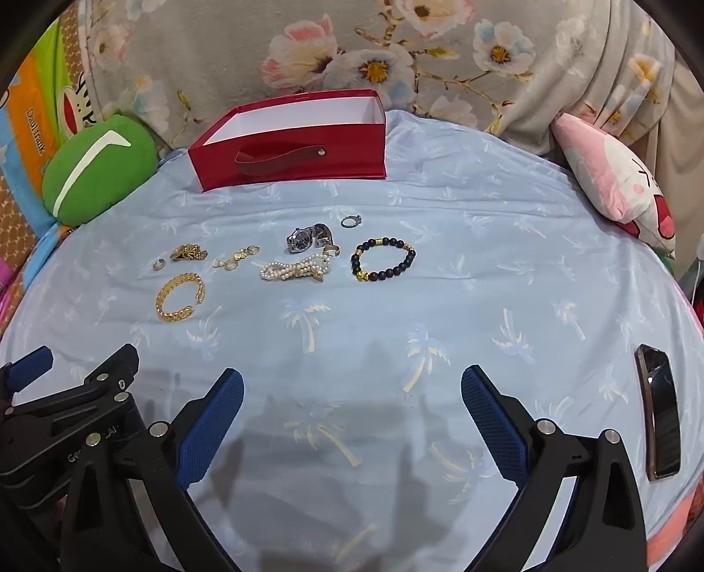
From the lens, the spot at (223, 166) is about 37.5 centimetres away.
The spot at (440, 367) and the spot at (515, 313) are 10.0 centimetres apart.
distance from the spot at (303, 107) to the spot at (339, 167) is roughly 25.9 centimetres
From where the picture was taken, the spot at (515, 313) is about 22.4 centimetres away.
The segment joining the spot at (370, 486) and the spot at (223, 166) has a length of 46.2 centimetres.
